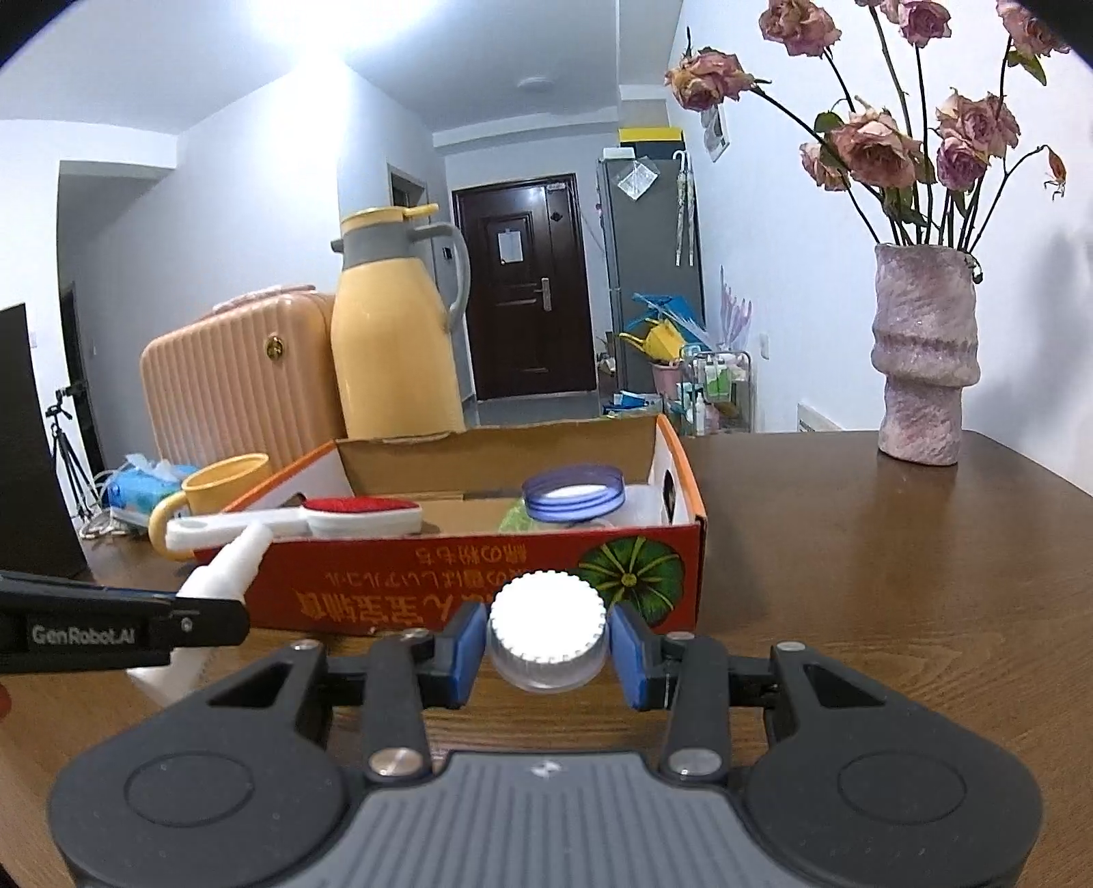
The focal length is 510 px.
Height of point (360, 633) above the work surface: 0 mm
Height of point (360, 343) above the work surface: 165 mm
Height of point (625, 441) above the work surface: 49 mm
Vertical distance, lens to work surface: 178 mm
